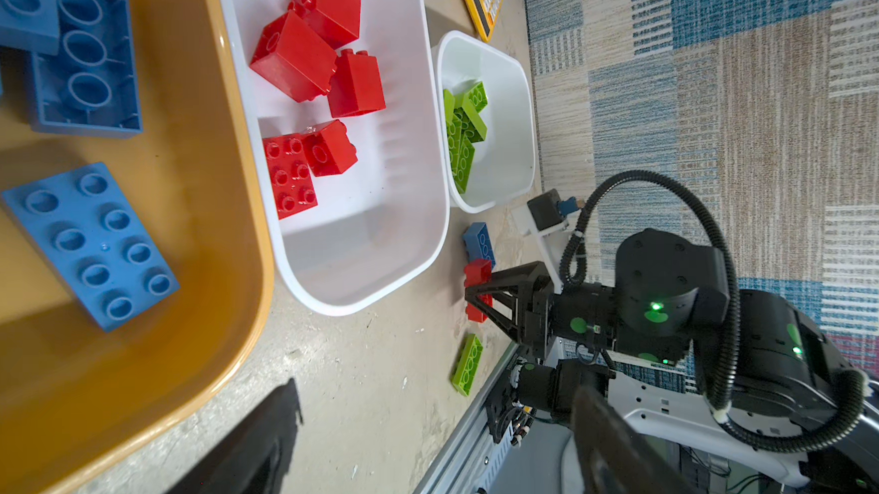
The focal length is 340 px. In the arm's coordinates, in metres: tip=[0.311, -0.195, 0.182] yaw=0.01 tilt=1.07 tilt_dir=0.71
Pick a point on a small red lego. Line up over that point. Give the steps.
Small red lego: pixel (357, 97)
Going straight down, the gripper lands at: (249, 354)
Gap right in the picture ~ 0.082 m
Gap up in the picture ~ 0.153 m
Picture right, in the arm's axes = (cos(yaw), sin(yaw)) = (cos(0.01), sin(0.01)) = (1.000, 0.010)
Picture up, in the arm's axes = (-sin(yaw), cos(yaw)) = (-0.010, 1.000)
Move = gap right * picture right + gap up * picture up = 0.082 * (1.000, 0.010) + 0.153 * (-0.010, 1.000) = (0.080, 0.154) m
Target = tip + move = (0.311, -0.195) + (0.080, 0.154) = (0.391, -0.041) m
Length of the move = sqrt(0.080**2 + 0.154**2) = 0.174 m
Already lined up (within 0.02 m)? 0.174 >= 0.02, so no
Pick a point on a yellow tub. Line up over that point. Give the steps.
Yellow tub: pixel (79, 392)
Going straight down, the gripper lands at: (249, 354)
Gap right in the picture ~ -0.045 m
Gap up in the picture ~ -0.014 m
Picture right, in the arm's axes = (cos(yaw), sin(yaw)) = (cos(0.01), sin(0.01)) = (1.000, 0.010)
Picture up, in the arm's axes = (-sin(yaw), cos(yaw)) = (-0.010, 1.000)
Move = gap right * picture right + gap up * picture up = -0.045 * (1.000, 0.010) + (-0.014) * (-0.010, 1.000) = (-0.045, -0.014) m
Target = tip + move = (0.311, -0.195) + (-0.045, -0.014) = (0.266, -0.209) m
Length of the move = sqrt((-0.045)**2 + (-0.014)**2) = 0.047 m
Already lined up (within 0.02 m)? 0.047 >= 0.02, so no
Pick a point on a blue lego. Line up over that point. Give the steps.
Blue lego: pixel (72, 210)
Going straight down, the gripper lands at: (249, 354)
Gap right in the picture ~ -0.055 m
Gap up in the picture ~ 0.059 m
Picture right, in the arm's axes = (cos(yaw), sin(yaw)) = (cos(0.01), sin(0.01)) = (1.000, 0.010)
Picture up, in the arm's axes = (-sin(yaw), cos(yaw)) = (-0.010, 1.000)
Move = gap right * picture right + gap up * picture up = -0.055 * (1.000, 0.010) + 0.059 * (-0.010, 1.000) = (-0.056, 0.058) m
Target = tip + move = (0.311, -0.195) + (-0.056, 0.058) = (0.255, -0.137) m
Length of the move = sqrt((-0.056)**2 + 0.058**2) = 0.081 m
Already lined up (within 0.02 m)? 0.081 >= 0.02, so no
